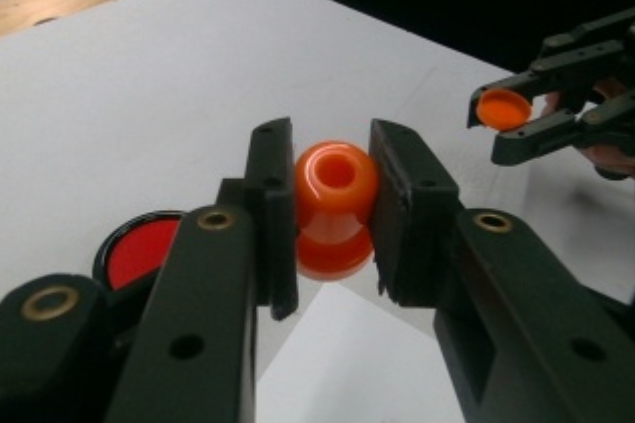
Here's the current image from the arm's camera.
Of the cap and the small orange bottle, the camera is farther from the cap.
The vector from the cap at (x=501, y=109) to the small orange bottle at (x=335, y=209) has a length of 18.1 centimetres.
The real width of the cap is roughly 2.7 centimetres.
